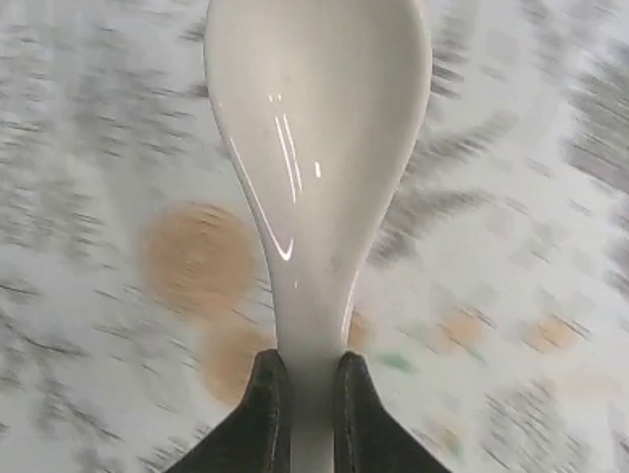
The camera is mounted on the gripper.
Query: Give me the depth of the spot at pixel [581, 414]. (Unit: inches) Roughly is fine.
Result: ~9in.
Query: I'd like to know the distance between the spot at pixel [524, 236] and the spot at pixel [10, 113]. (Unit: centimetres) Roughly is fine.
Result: ~18cm.
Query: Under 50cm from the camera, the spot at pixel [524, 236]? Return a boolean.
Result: True
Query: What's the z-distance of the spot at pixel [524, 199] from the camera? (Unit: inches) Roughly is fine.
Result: ~9in.
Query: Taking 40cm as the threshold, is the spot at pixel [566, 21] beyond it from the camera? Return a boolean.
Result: False
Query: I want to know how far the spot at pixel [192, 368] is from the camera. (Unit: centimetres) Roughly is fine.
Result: ~22cm.
